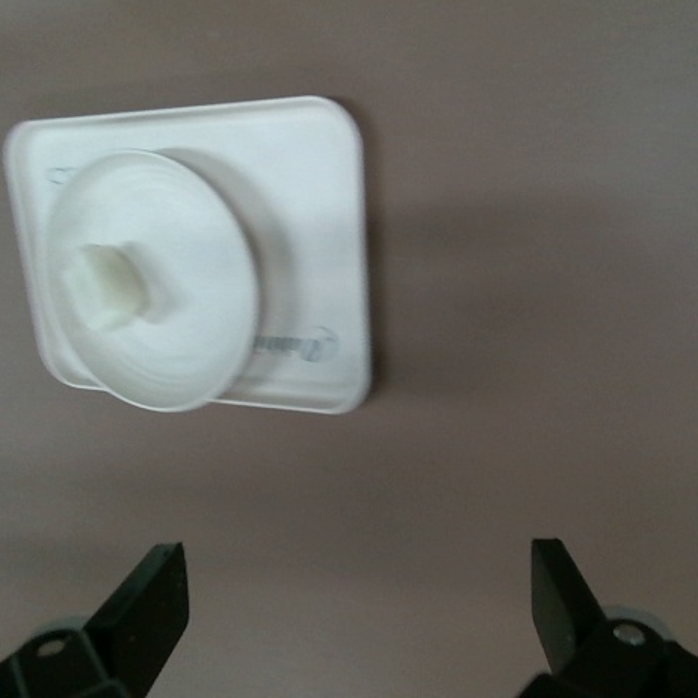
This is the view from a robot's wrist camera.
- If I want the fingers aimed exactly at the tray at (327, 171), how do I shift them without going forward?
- 0.035 m to the left, 0.145 m up
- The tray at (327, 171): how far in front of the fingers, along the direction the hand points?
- 0.251 m
